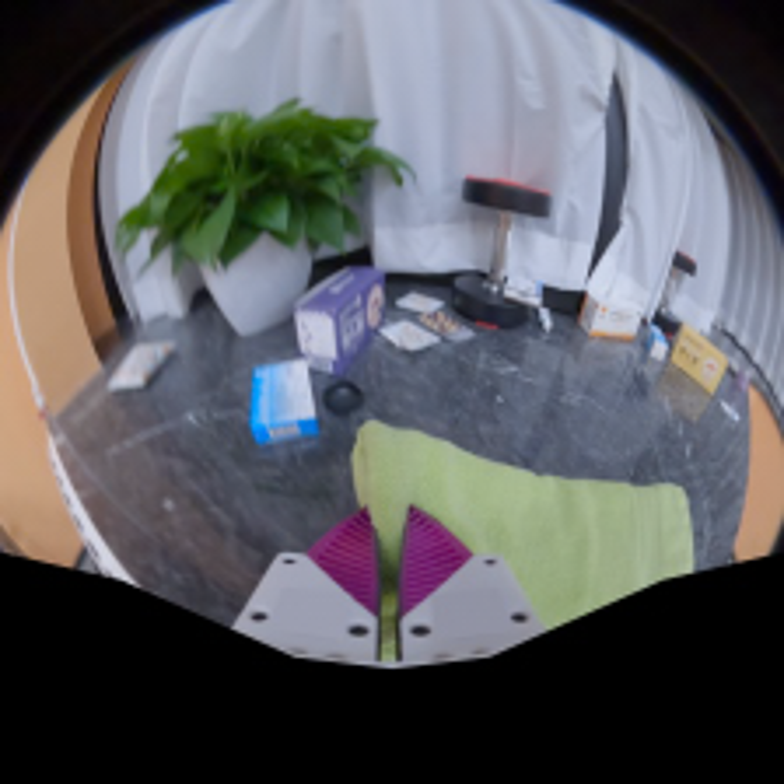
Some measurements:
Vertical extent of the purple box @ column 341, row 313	3.7 inches
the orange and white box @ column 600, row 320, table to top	2.7 inches
